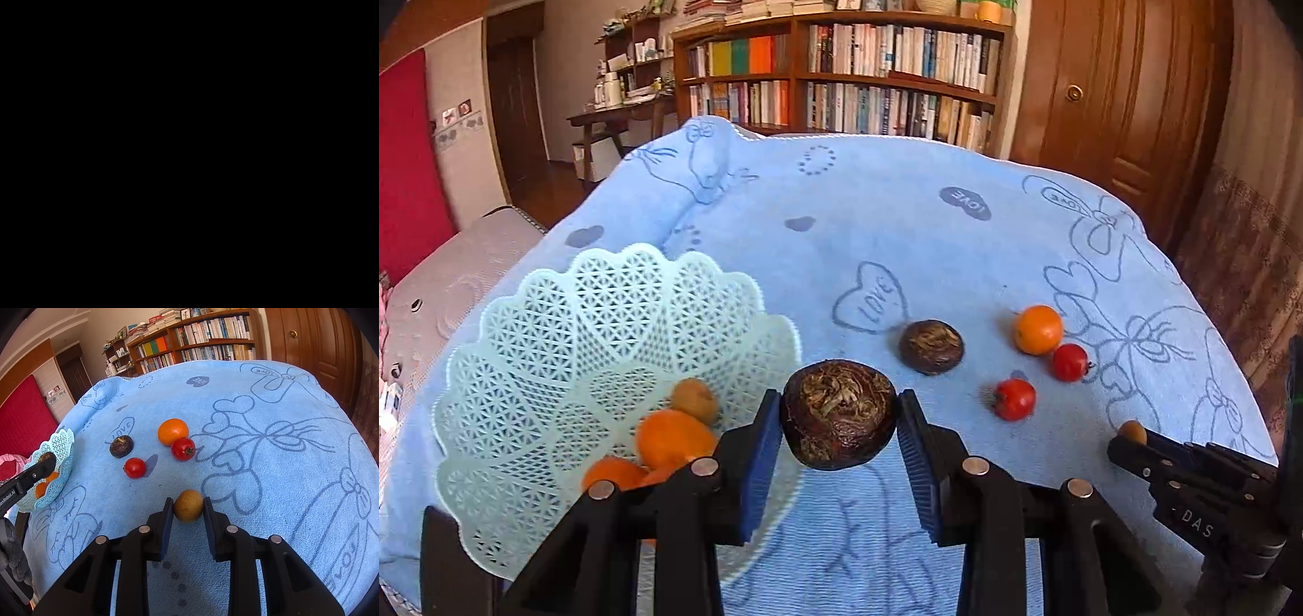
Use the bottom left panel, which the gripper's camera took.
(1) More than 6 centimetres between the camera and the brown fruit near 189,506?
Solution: yes
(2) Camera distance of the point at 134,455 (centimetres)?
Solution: I'd say 20.7 centimetres.
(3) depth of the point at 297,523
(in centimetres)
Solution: Somewhere near 9.6 centimetres.
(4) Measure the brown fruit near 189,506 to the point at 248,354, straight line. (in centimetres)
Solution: Best guess: 118.3 centimetres.
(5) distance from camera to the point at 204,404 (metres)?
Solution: Its depth is about 0.250 metres.
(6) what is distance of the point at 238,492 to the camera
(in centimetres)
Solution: Somewhere near 13.4 centimetres.
